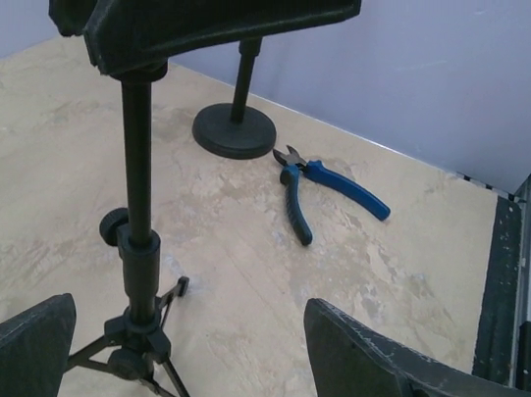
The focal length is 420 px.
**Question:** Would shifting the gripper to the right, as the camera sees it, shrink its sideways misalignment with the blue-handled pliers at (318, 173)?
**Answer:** yes

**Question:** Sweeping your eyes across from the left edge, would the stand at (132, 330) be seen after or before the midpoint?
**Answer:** before

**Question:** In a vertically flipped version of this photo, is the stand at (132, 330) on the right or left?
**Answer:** left

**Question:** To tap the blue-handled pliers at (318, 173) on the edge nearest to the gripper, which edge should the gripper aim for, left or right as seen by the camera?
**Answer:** left

